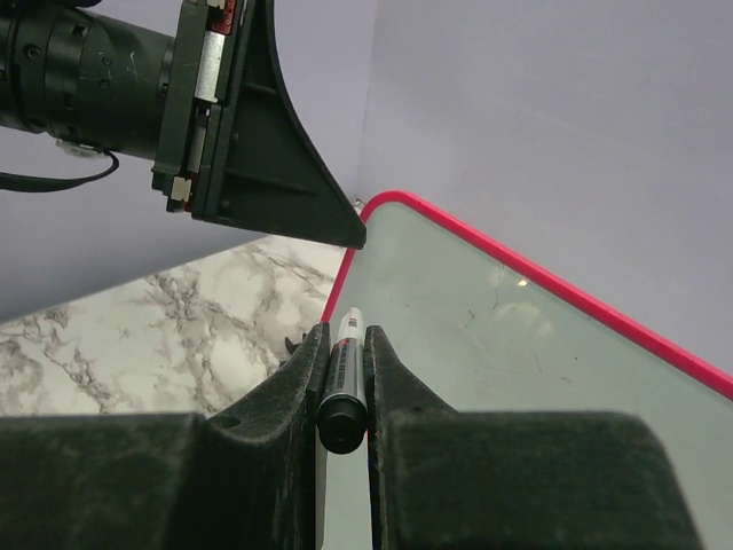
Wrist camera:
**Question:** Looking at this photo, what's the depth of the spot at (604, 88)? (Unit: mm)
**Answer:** Around 496 millimetres.

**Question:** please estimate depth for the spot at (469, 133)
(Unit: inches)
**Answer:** It's 25.1 inches away.

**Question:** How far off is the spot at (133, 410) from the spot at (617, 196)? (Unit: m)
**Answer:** About 0.570 metres.

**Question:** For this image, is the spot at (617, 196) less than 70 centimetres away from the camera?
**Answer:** Yes.

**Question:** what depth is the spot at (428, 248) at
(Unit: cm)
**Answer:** Close to 22.5 centimetres.

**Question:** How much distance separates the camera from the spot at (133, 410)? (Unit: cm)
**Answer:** 42.7 centimetres.

